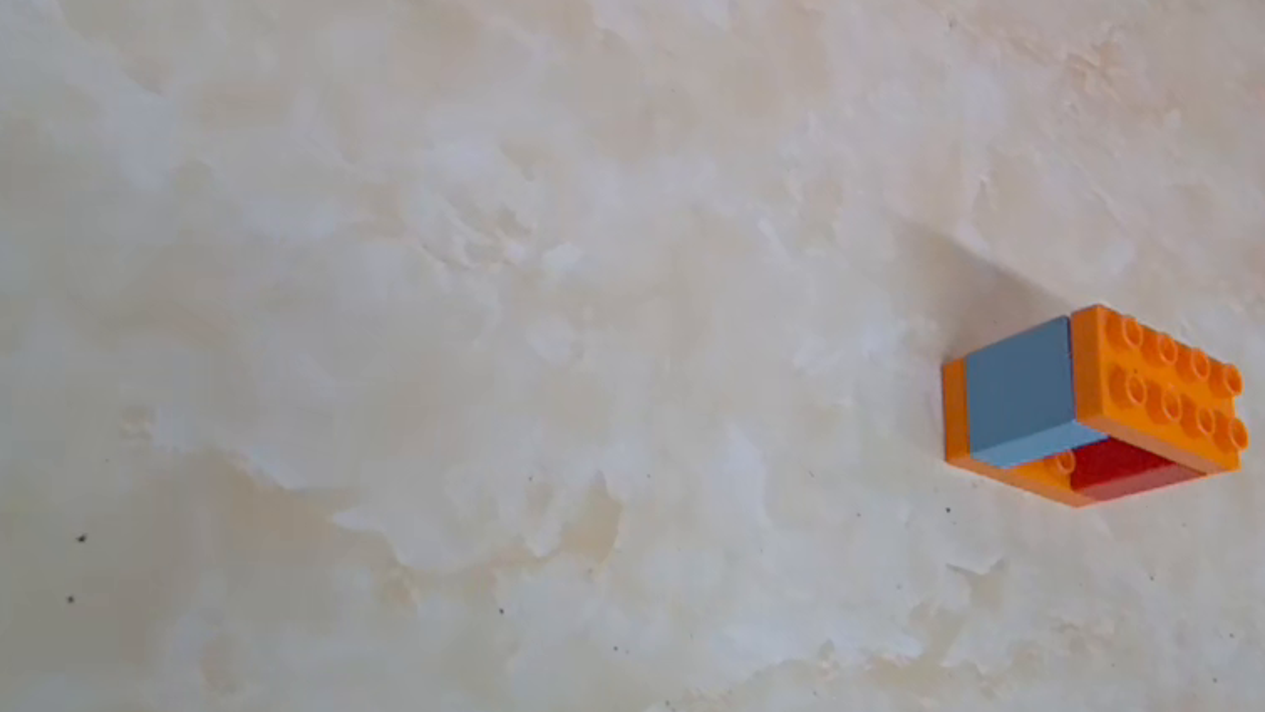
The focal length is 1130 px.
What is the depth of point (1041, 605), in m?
0.357
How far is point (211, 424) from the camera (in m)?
0.233
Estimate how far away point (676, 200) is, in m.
0.323
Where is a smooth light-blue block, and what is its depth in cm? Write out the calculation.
Position in the image: (1017, 376)
Opposite edges: (1006, 339), (1039, 457)
Apparent span = sqrt((1039 - 1006)^2 + (457 - 339)^2) = 123 px
True span ≈ 3.5 cm
Distance from the camera = focal length * true span / apparent span = 1130 * 3.5 / 123 = 32.2 cm
